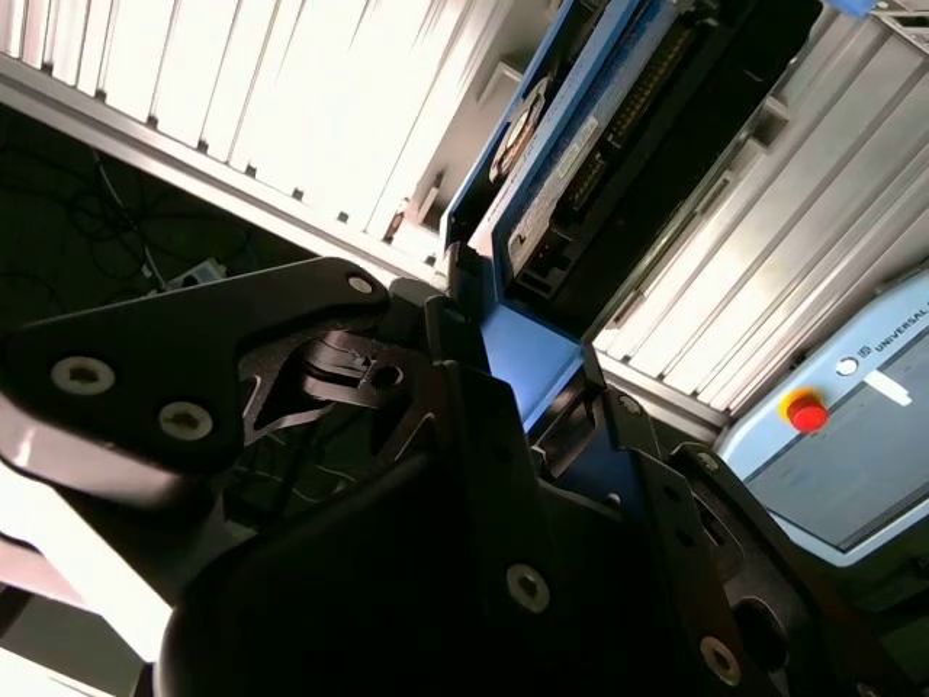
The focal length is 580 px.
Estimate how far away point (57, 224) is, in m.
1.344
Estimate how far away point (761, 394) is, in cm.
53.5
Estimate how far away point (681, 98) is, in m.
0.114
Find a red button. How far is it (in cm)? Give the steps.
Location: (807, 414)
Endpoints: (794, 400), (820, 427)
Size in pixels = sqrt((820 - 794)^2 + (427 - 400)^2) = 37 px
Physical size: about 3.1 cm
Distance = focal length * physical size / size in pixels = 580 * 3.1 / 37 = 48.6 cm
